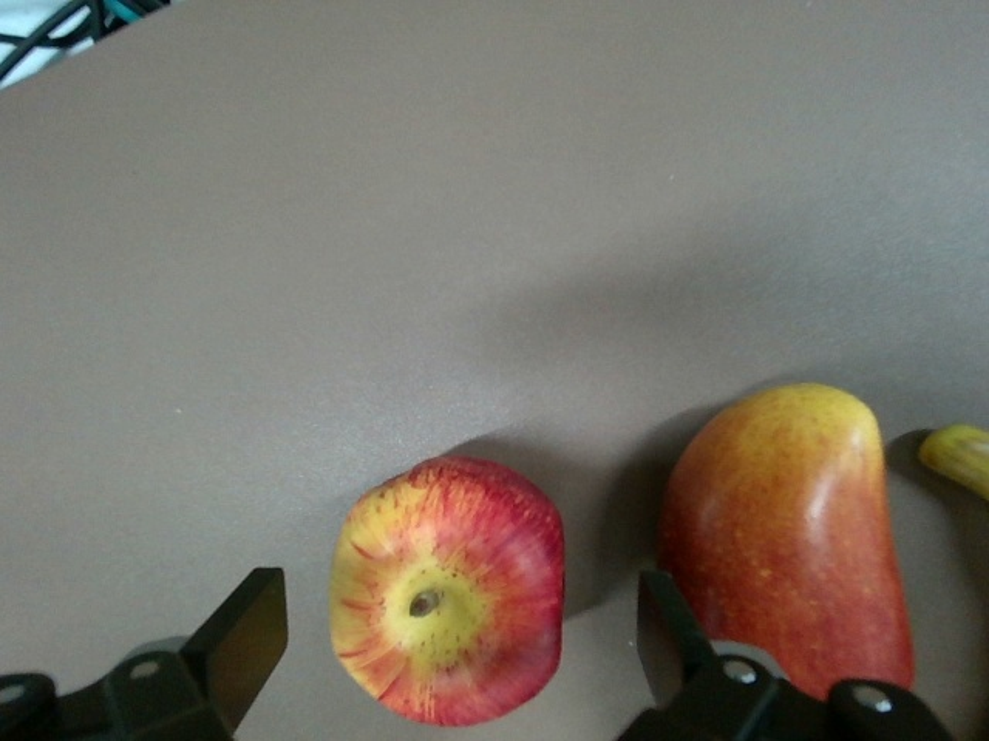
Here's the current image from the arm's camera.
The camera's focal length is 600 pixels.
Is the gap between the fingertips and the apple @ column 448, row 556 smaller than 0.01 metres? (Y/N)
N
